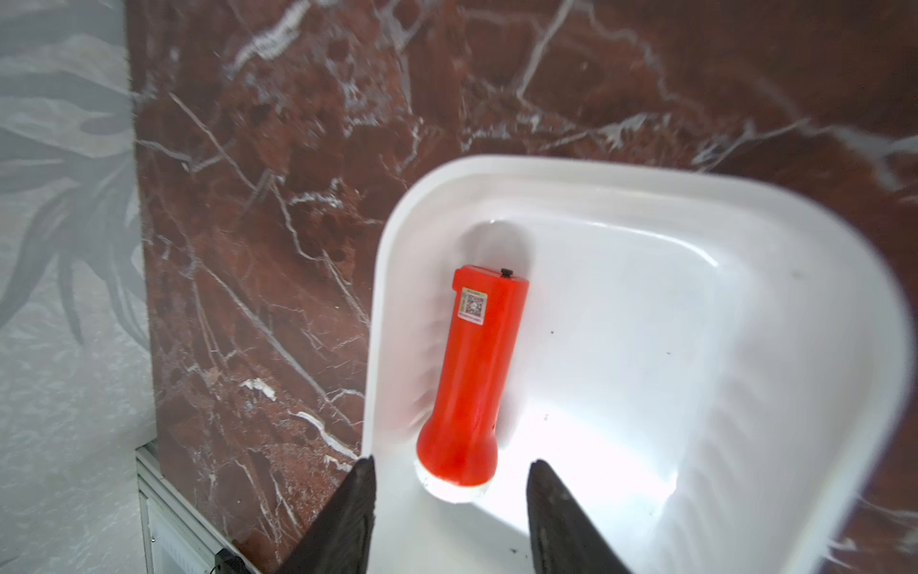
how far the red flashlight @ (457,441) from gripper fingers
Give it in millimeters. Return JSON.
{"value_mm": 81}
